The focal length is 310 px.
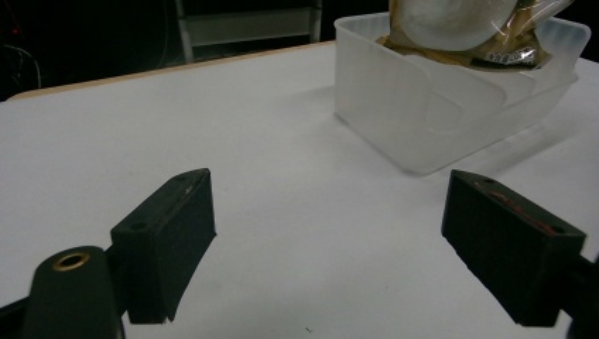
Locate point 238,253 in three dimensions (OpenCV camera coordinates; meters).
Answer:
(-0.038, 0.054, 0.195)

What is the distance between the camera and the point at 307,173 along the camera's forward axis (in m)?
0.258

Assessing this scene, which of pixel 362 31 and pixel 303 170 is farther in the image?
pixel 362 31

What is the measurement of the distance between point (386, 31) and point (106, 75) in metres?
1.620

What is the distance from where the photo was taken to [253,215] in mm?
220

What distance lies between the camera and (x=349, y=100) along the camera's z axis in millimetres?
292

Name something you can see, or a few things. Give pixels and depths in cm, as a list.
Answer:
- tub [424, 106]: 21.9 cm

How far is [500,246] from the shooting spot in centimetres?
7.5

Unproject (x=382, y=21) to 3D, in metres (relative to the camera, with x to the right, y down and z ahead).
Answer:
(0.083, -0.145, 0.299)

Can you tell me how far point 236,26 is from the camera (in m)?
1.597

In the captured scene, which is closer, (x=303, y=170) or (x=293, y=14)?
(x=303, y=170)

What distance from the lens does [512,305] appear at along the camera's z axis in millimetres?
73

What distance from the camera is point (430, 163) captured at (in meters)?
0.251

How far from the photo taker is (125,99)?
336 millimetres

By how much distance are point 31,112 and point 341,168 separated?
12.43 inches

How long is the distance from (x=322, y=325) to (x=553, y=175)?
0.250 meters

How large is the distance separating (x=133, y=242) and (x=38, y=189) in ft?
0.764

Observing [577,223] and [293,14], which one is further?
[293,14]
